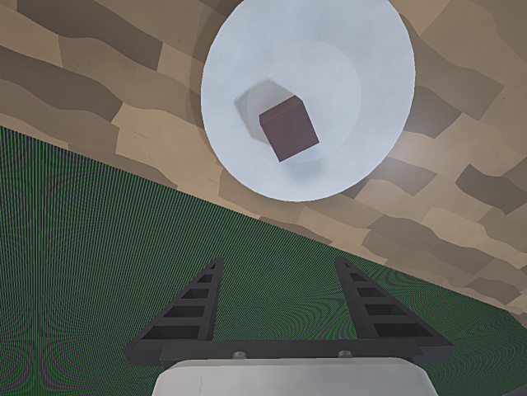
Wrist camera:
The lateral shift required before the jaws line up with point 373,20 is 10.5 centimeters right.
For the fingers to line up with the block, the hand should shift 2.0 centimeters right.
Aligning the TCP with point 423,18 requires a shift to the right.
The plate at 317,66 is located 23.6 centimeters from the end effector's fingertips.
